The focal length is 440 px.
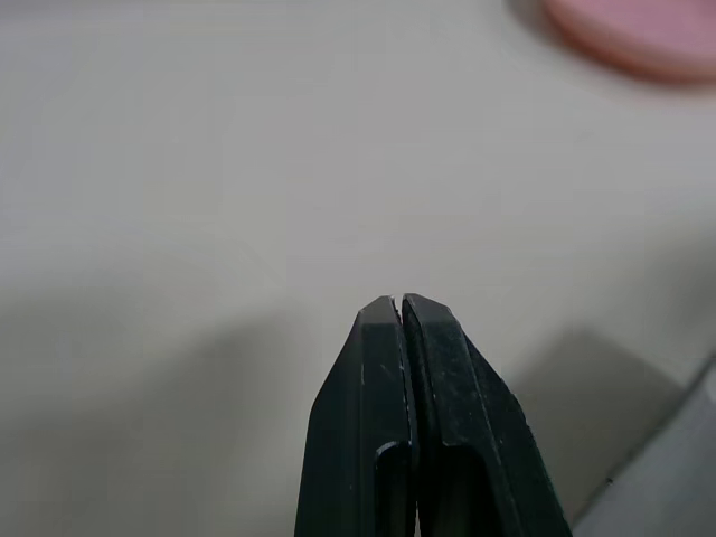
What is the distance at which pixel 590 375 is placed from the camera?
161 mm

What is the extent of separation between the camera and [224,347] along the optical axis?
141 mm

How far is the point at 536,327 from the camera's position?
0.173 metres

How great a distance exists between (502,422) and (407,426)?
0.014 m

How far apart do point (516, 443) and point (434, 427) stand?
11 mm

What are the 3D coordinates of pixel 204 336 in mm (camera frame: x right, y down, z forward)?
(-51, 22, 144)

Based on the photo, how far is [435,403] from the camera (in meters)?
0.062

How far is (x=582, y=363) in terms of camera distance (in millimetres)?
164

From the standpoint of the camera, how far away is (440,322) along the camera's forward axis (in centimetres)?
7.7

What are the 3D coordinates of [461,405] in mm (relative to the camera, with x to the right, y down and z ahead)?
(14, 19, 62)

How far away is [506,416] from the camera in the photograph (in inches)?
2.46

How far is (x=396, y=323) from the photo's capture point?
0.078 meters

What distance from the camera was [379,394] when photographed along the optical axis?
64 millimetres

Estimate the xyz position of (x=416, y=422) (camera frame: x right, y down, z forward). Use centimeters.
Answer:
(0.8, 2.2, 6.3)
